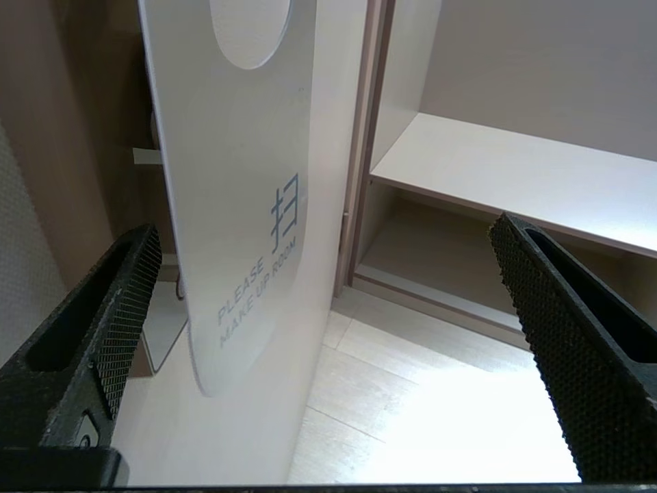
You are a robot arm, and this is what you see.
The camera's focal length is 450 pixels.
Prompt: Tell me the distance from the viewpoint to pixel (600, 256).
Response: 1390 mm

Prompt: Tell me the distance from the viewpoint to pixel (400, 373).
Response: 1129 mm

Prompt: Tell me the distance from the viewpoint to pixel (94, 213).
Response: 115 mm

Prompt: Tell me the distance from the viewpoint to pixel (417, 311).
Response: 1276 mm

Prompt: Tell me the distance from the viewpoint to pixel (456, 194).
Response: 1092 mm

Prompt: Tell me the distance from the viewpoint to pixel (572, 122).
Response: 1275 mm

